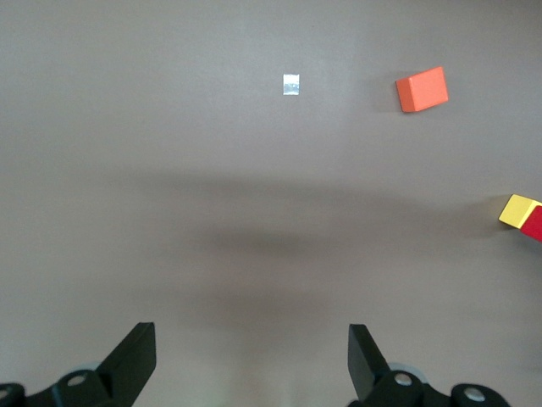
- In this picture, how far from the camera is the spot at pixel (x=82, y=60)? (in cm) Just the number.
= 48.5
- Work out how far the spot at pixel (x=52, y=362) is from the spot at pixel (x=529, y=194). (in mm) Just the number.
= 921
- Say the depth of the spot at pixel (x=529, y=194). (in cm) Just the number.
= 55.7
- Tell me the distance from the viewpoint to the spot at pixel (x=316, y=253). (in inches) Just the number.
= 22.6
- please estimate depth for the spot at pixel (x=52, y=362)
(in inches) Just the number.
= 24.5
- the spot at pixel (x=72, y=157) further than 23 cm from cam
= Yes.
